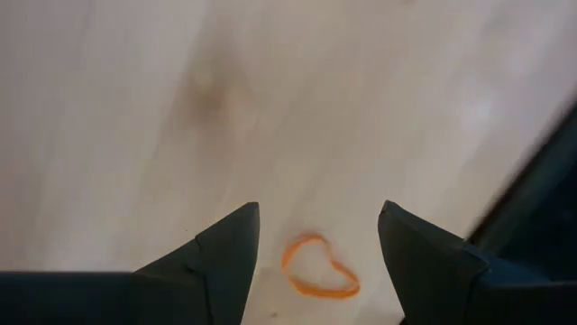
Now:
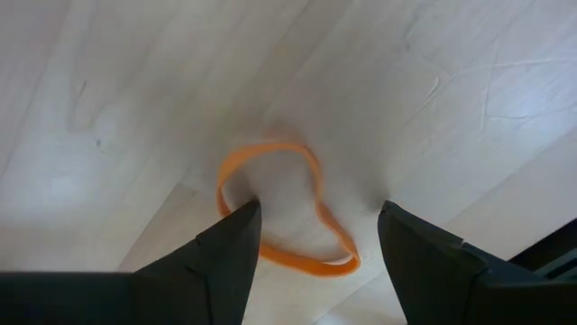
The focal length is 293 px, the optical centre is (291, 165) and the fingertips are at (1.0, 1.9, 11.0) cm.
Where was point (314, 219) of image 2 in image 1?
[330, 270]
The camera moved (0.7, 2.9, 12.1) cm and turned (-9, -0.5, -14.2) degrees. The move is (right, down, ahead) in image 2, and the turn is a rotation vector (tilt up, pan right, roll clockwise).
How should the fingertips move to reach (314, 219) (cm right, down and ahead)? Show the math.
Same point in image 1: (330, 270)
Lens distortion: small
Corrected for the turn = (330, 270) rotated by (9, 0.5, 14.2) degrees = (311, 227)
Shift in y = 227 - 219 = 8 px, too small to triangulate
Estimated depth: about 11.7 cm
Right of the camera = (x - centre x) * depth / focal length = (314 - 291) * 11.7 / 293 = 0.9 cm
Down from the camera = (y - centre y) * depth / focal length = (219 - 165) * 11.7 / 293 = 2.2 cm
From the fingertips = (right, down, depth) - fingertips = (0.9, 2.2, 11.7) - (1.0, 1.9, 11.0) = (-0.1, 0.3, 0.7) cm
Would closing now pinch that exact spot? maybe
